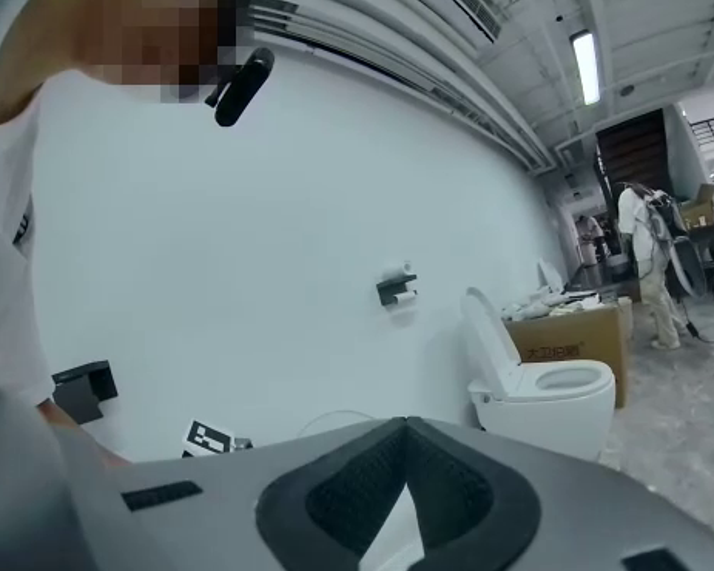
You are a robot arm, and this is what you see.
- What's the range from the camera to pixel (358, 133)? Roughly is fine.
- 119 cm.
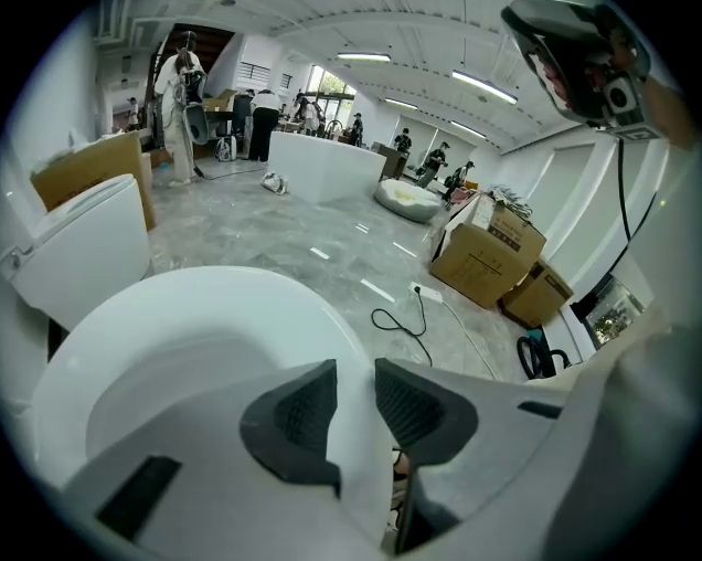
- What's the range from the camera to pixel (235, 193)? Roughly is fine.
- 130 cm.
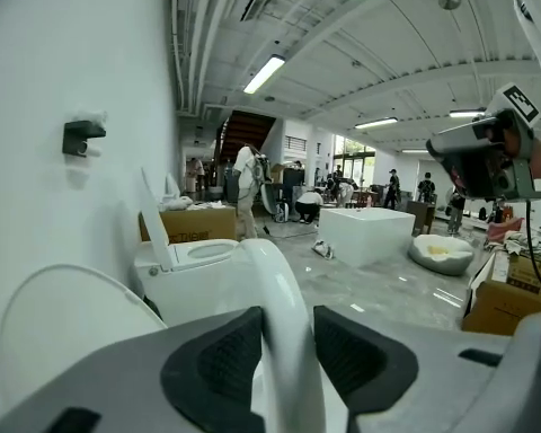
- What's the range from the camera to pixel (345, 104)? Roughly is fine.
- 319 cm.
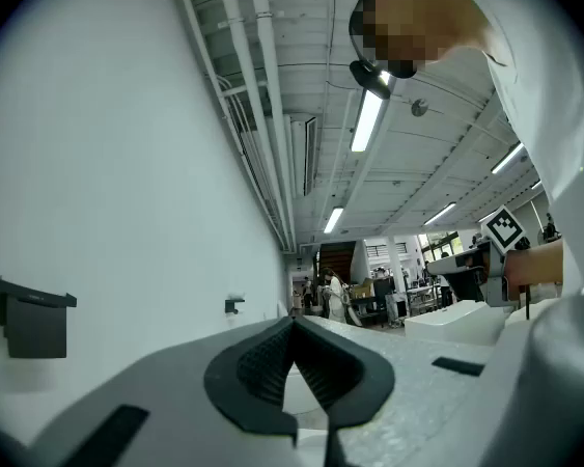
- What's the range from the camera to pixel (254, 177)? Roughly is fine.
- 194 cm.
